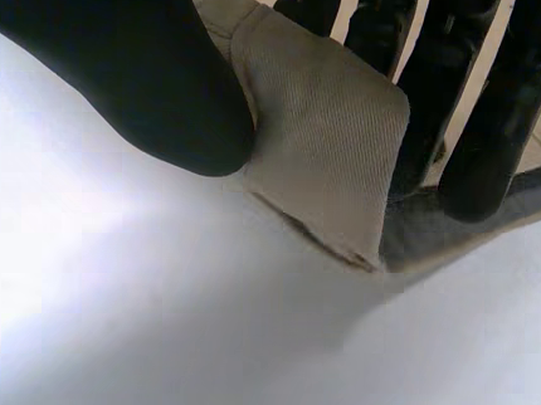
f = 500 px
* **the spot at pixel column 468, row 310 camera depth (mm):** 230
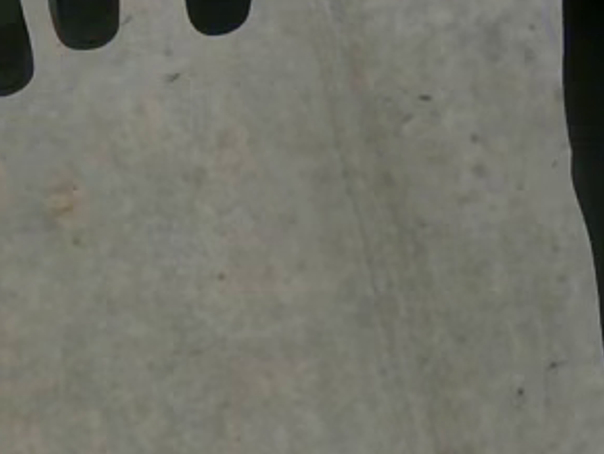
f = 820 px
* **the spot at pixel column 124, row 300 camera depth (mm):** 671
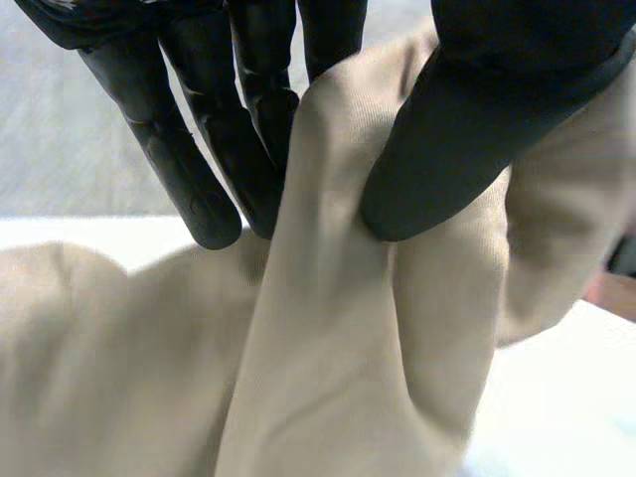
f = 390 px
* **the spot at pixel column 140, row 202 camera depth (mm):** 696
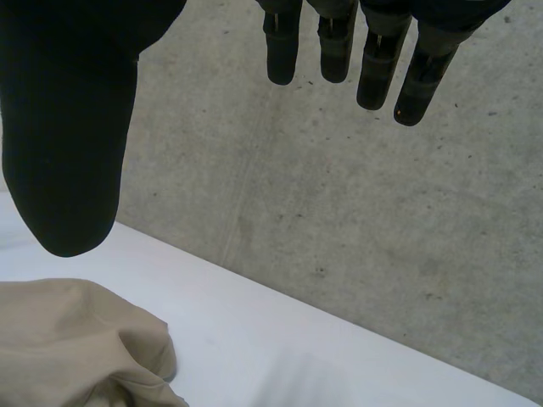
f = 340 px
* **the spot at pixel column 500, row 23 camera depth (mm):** 554
